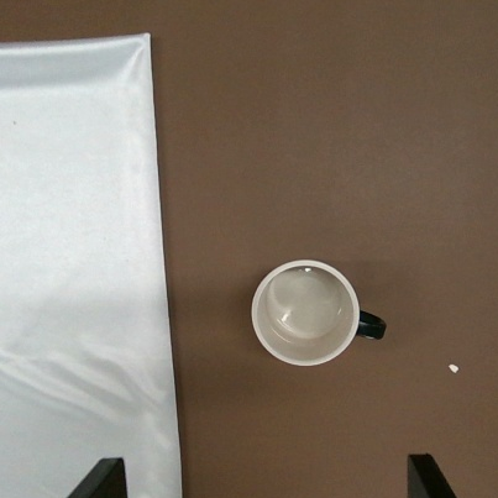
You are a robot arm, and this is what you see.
**Question:** Is the mug at a distance of less than 0.6 m from the tips of the gripper fingers?
**Answer:** yes

